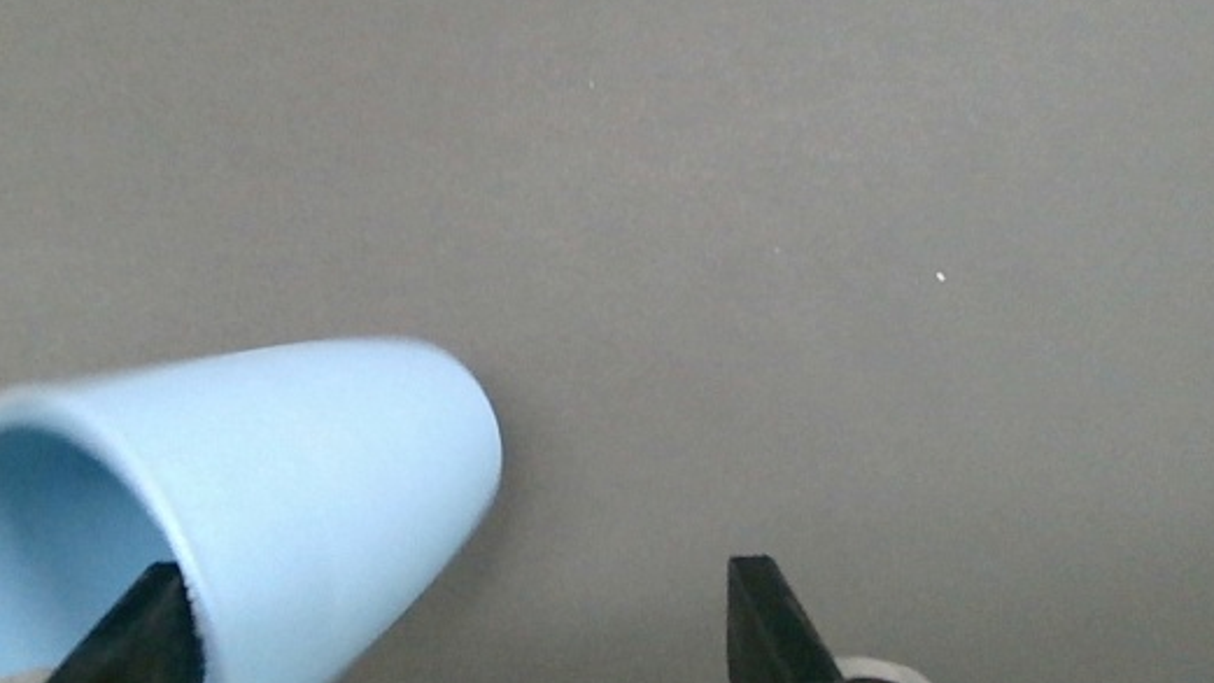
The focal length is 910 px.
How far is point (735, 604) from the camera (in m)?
0.142
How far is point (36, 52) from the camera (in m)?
0.260
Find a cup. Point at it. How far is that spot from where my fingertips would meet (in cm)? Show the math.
Where the fingertips would meet: at (467, 617), depth ≈ 16.4 cm
Cup: at (313, 476), depth ≈ 17.2 cm
Forward = object depth - fingertip depth = 17.2 - 16.4 = 0.8 cm
Right of the fingertips ≈ -3.0 cm
Down from the fingertips ≈ -2.4 cm
Straight-line distance = √(forward² + right² + down²) = √(0.8² + (-3.0)² + (-2.4)²) = 3.9 cm
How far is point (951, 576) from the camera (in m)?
0.293
